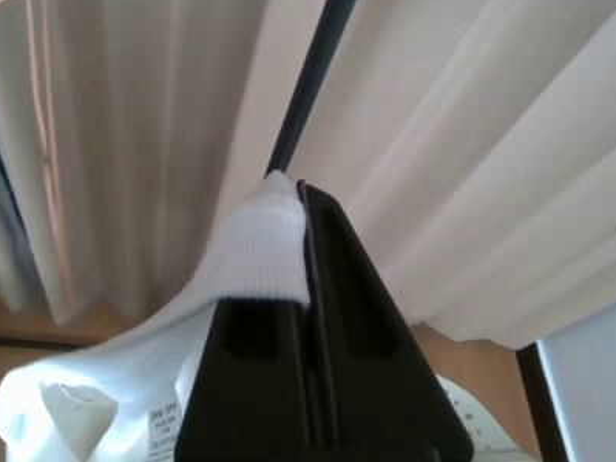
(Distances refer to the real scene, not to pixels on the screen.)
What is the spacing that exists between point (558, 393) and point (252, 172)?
1.124 meters

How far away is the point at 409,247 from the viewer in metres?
1.019

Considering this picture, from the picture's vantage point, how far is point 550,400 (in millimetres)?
1443

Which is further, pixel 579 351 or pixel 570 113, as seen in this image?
pixel 579 351

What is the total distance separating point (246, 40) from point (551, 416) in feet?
4.338

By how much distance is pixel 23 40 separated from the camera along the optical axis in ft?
1.972

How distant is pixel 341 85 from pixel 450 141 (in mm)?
200

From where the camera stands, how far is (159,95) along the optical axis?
0.723 m

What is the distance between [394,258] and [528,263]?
0.305 meters

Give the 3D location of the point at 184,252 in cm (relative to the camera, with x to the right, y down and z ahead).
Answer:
(-27.3, 4.8, 109.5)

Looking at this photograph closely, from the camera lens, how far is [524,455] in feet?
3.378

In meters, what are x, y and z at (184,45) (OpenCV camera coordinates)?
(-0.166, -0.250, 0.660)

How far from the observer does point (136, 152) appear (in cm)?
78.0

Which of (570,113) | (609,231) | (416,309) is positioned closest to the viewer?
(570,113)

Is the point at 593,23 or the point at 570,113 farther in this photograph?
the point at 570,113

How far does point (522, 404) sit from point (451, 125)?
104.5cm

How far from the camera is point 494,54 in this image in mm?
662

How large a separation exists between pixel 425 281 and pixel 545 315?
0.412 meters

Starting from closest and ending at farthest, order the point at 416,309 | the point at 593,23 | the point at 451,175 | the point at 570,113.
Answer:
the point at 593,23
the point at 570,113
the point at 451,175
the point at 416,309

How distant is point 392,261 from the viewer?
105.2 cm

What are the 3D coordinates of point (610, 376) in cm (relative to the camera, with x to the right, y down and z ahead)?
(72.4, 34.9, 129.1)

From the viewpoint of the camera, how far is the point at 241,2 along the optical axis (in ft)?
1.857
